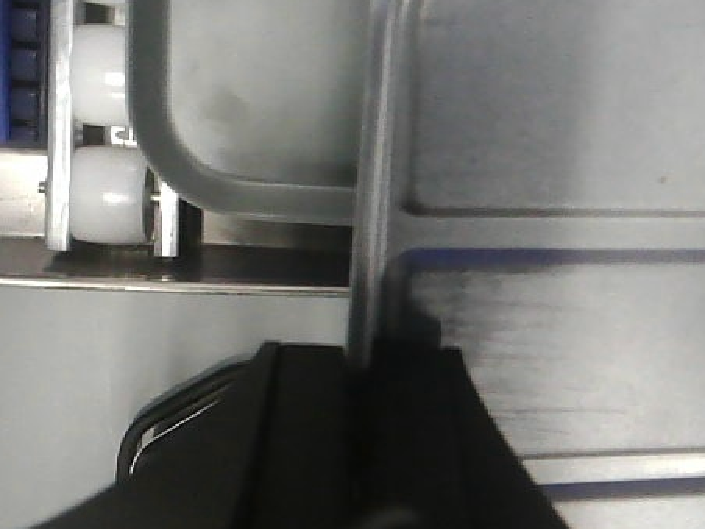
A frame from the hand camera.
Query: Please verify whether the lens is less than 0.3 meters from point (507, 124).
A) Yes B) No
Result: A)
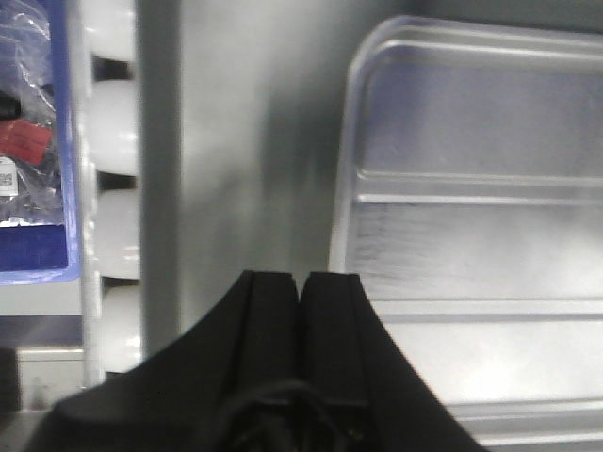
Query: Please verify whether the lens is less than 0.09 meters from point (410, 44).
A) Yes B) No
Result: B)
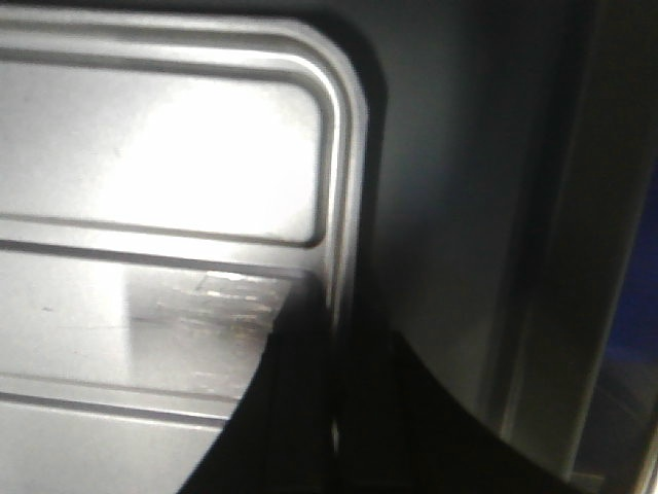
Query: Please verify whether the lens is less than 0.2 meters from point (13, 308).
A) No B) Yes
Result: B)
